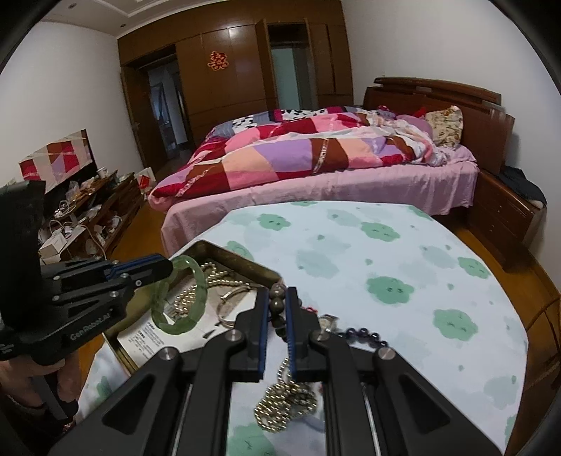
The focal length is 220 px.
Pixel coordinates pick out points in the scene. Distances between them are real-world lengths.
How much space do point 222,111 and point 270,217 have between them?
120.65 inches

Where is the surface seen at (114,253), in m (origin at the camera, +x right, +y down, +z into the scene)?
(-1.344, 0.120, 1.453)

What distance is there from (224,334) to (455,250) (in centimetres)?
37.1

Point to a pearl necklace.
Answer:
(189,291)

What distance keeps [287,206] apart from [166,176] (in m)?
3.207

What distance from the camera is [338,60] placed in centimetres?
238.1

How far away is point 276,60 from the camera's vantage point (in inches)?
111.42

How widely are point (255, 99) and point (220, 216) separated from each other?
8.798 feet

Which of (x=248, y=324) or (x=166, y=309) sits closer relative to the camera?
(x=248, y=324)

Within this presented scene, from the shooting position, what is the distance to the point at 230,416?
15.5cm

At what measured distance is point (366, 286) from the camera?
26.1 cm

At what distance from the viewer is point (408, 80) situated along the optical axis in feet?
4.642

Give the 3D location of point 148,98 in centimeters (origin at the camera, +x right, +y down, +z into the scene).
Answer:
(-223.4, -250.7, 272.9)

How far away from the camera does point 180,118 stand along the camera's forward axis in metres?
3.895

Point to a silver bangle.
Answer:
(233, 298)

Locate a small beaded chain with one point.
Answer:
(284, 407)

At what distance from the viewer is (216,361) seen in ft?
0.208

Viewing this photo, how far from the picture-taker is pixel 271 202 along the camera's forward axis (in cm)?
88.1

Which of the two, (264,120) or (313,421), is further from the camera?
(264,120)

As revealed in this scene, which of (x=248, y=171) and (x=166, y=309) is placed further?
(x=248, y=171)
